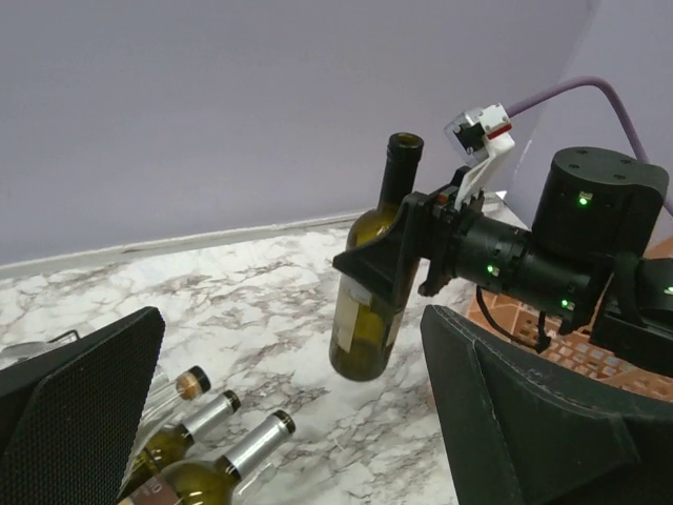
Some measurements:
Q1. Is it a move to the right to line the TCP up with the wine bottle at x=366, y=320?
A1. Yes

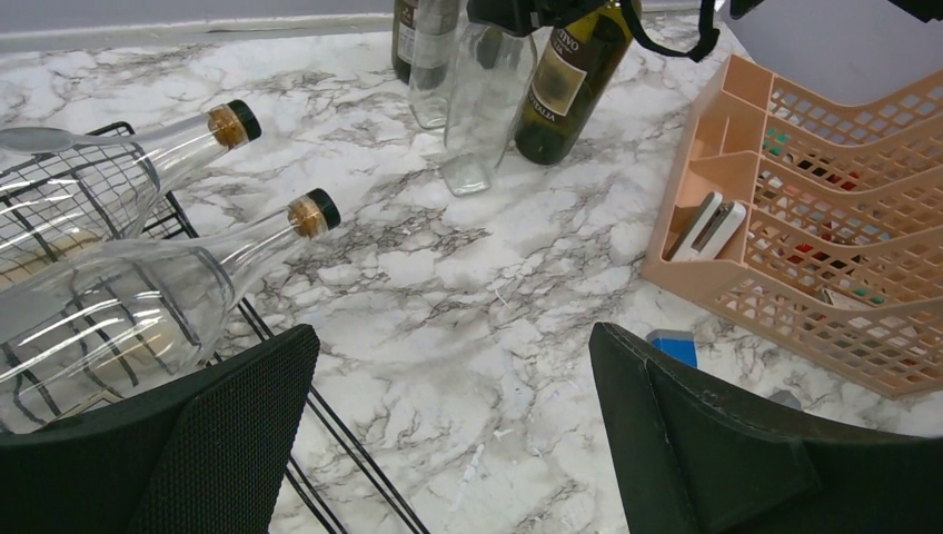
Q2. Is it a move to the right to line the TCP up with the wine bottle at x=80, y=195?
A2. No

